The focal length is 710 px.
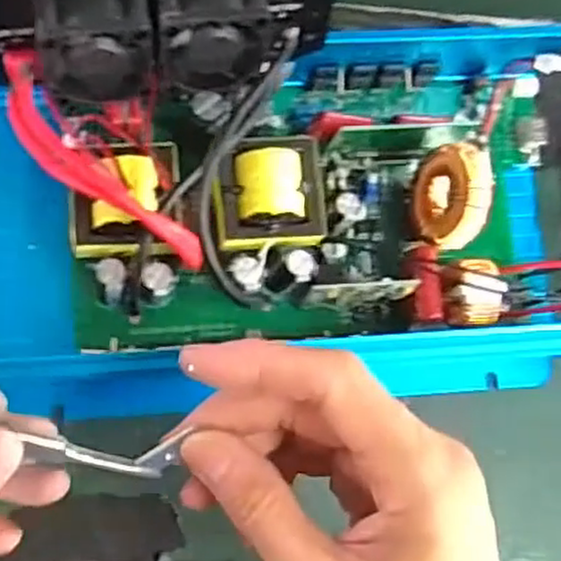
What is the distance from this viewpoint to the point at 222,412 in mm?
225

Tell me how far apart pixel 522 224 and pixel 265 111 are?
14.1 cm

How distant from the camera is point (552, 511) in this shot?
351 millimetres

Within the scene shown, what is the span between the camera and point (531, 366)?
359 millimetres

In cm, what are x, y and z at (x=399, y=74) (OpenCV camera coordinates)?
(5.3, -9.3, 34.9)

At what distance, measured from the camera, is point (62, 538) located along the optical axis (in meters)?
0.314

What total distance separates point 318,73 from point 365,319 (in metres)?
0.113

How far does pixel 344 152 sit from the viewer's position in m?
0.343

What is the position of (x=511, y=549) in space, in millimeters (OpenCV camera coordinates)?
(111, 132, 348)

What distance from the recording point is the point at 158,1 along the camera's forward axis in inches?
10.22

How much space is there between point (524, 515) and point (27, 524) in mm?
238

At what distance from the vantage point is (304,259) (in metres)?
0.307

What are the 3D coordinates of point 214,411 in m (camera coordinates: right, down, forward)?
(-0.021, 0.042, 0.225)

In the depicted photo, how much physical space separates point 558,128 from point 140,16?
9.31 inches

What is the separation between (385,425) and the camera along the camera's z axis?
20.0cm

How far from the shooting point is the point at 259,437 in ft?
0.770
